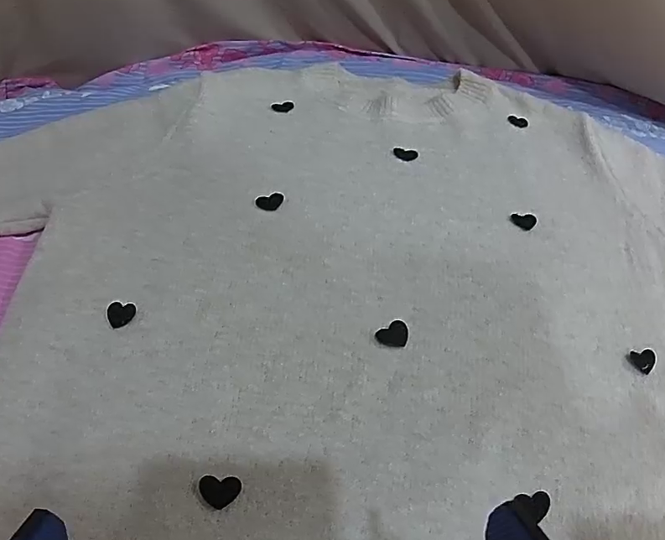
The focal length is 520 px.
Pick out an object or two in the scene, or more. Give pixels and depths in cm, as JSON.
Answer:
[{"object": "beige knit sweater", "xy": [343, 350], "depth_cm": 28.1}]

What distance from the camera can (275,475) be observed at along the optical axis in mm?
229

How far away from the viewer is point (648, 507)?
21.6 cm

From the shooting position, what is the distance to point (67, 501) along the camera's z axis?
210mm

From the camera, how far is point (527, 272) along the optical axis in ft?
1.074

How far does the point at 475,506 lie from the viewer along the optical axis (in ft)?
0.723

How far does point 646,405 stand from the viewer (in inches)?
10.19

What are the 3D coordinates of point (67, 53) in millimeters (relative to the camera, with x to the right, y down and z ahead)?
(-324, -296, 561)

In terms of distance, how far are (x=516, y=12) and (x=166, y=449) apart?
54.1 cm

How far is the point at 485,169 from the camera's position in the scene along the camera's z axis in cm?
40.1

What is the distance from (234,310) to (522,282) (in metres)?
0.183

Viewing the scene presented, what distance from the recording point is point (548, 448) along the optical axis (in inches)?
9.53

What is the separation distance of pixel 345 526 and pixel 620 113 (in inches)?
21.62

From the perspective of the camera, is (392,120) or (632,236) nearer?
(632,236)

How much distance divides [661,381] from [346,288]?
209 mm

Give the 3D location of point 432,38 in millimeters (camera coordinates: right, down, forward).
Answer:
(122, -277, 563)

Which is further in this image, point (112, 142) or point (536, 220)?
point (112, 142)
